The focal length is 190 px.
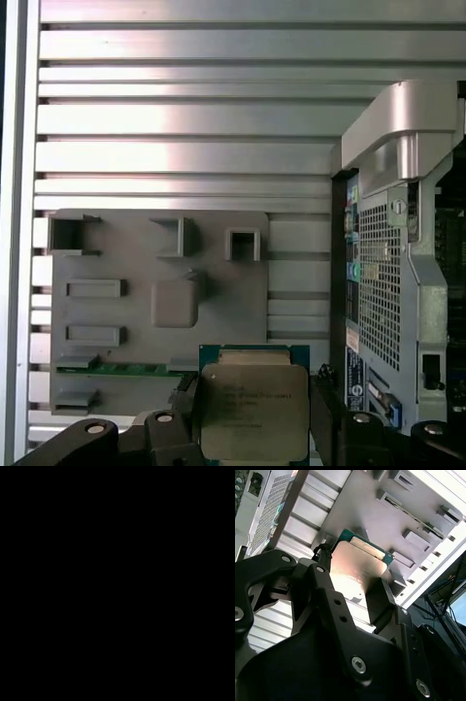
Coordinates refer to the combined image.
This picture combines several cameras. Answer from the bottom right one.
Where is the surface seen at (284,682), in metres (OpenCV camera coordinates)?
(-0.019, 0.029, 0.055)

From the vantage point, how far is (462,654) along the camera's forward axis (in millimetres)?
1092

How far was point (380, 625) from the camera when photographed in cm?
13.1

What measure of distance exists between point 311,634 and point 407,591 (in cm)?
41.1

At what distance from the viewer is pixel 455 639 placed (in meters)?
1.101

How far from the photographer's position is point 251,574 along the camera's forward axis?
8.3 cm

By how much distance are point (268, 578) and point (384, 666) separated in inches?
2.61

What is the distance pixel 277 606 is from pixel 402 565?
30.7 cm

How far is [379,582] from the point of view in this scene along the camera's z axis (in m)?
0.155

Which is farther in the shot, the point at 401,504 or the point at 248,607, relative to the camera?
the point at 401,504

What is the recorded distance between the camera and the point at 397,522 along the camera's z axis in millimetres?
360

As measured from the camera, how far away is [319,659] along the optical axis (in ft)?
0.222

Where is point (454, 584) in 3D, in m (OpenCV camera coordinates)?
(0.673, -0.005, 1.271)

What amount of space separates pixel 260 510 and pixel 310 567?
0.125 m

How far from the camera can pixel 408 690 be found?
6.9 centimetres

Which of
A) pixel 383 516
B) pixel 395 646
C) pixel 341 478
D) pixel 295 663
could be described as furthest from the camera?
pixel 383 516

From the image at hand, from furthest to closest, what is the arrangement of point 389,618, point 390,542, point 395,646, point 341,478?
point 390,542 → point 341,478 → point 389,618 → point 395,646

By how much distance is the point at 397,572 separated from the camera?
419 mm

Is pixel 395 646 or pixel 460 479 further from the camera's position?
pixel 460 479

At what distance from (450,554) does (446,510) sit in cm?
11.1

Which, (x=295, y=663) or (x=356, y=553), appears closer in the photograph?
(x=295, y=663)

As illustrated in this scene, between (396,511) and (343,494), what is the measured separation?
0.330 feet

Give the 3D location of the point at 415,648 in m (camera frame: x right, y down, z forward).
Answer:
(0.030, 0.029, 0.091)
